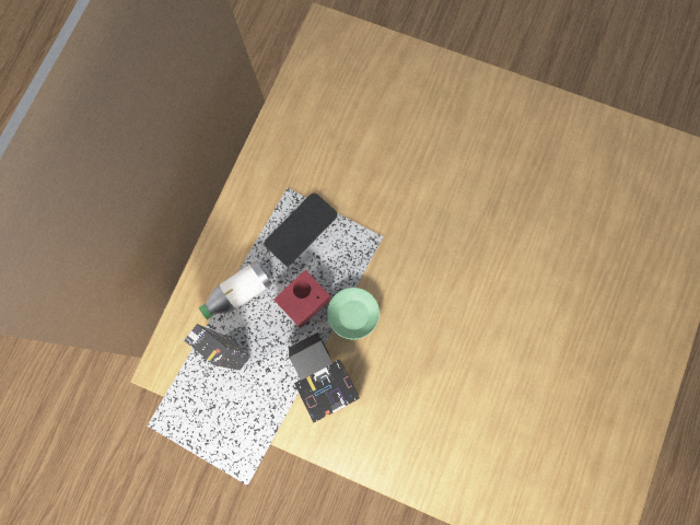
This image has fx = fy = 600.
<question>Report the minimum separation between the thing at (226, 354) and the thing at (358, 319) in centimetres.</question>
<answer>16.8 centimetres</answer>
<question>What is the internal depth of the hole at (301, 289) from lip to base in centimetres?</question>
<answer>2.5 centimetres</answer>
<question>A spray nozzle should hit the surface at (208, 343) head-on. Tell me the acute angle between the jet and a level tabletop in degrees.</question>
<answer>89°</answer>
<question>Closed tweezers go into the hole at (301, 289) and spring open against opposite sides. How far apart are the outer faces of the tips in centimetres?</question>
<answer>3.6 centimetres</answer>
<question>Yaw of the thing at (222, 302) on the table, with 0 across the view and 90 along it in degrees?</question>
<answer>35°</answer>
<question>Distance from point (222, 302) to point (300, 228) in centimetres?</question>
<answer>22.0 centimetres</answer>
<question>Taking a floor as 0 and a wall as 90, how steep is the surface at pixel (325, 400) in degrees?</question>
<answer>0°</answer>
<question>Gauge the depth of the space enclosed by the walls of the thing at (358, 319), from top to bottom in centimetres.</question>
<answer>2.3 centimetres</answer>
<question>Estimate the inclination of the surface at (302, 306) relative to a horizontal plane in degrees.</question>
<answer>0°</answer>
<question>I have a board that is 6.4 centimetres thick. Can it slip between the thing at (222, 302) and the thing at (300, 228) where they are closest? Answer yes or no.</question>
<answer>no</answer>
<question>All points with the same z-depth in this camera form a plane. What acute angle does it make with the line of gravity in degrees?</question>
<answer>77°</answer>
